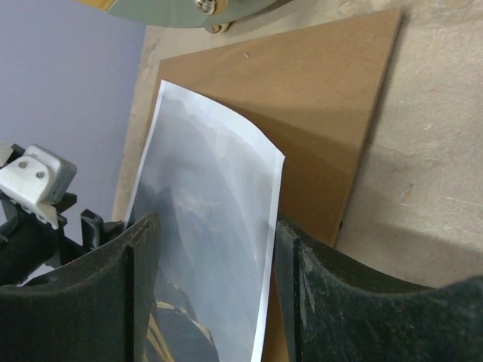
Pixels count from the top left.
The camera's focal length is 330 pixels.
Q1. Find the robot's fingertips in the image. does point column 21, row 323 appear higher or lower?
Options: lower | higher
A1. lower

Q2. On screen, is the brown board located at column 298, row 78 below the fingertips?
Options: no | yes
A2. no

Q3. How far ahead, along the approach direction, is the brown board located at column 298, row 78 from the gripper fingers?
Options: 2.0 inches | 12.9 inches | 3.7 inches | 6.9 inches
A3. 3.7 inches

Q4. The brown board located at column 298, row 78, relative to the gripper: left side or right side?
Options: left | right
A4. right

